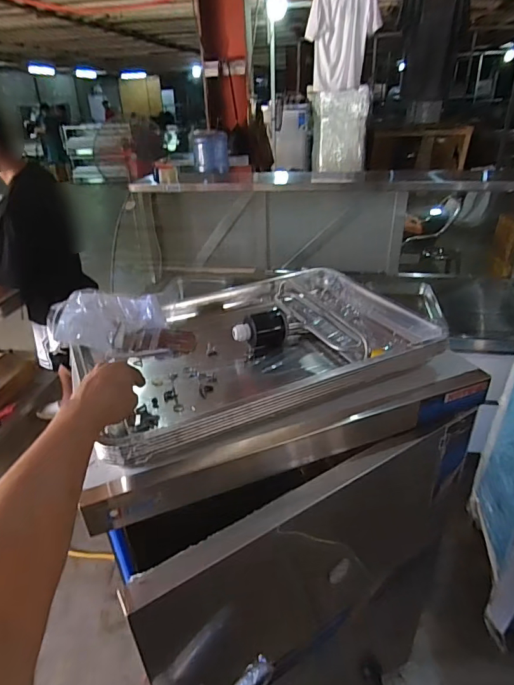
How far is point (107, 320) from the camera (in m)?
0.78
